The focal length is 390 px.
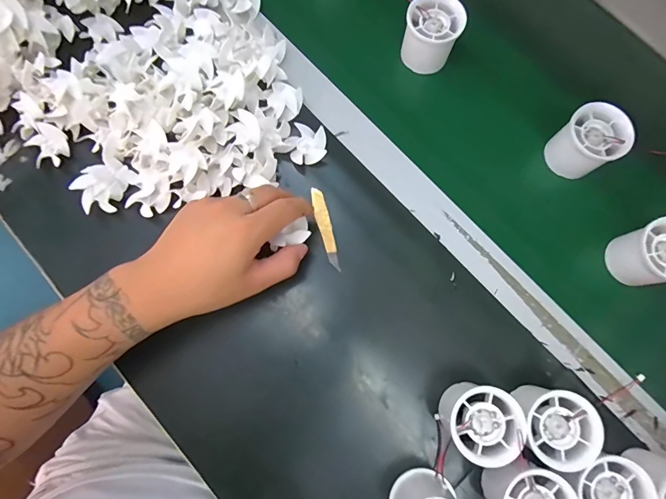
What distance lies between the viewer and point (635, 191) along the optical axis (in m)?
0.39

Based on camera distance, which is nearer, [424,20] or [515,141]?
[424,20]

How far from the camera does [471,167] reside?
429 mm

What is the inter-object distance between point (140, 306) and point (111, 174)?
16.1 centimetres

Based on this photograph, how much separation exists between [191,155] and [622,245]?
0.41 m

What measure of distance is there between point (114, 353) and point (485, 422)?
291 millimetres

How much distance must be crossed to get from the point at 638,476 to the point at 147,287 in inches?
15.57

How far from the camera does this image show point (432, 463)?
0.33 m

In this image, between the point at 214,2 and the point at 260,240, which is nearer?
the point at 260,240

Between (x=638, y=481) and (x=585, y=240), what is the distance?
21.9cm

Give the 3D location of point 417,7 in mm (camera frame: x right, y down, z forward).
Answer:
(82, -238, 378)

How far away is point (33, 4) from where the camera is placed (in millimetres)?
393

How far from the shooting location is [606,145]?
13.95 inches

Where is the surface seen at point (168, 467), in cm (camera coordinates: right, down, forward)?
(-16.9, 22.3, 39.7)

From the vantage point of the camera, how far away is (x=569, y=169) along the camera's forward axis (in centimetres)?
39.1

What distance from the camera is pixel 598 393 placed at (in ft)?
1.13

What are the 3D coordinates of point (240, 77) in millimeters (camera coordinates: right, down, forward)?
(-86, -159, 358)

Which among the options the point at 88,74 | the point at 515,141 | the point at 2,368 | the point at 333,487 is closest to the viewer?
the point at 2,368

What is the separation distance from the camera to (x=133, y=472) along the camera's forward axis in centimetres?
39.4

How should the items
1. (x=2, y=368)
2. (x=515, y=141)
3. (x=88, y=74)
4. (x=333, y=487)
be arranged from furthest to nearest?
(x=515, y=141)
(x=88, y=74)
(x=333, y=487)
(x=2, y=368)

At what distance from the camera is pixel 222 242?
0.945 feet

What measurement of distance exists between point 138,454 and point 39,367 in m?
0.19

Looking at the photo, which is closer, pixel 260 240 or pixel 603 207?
pixel 260 240
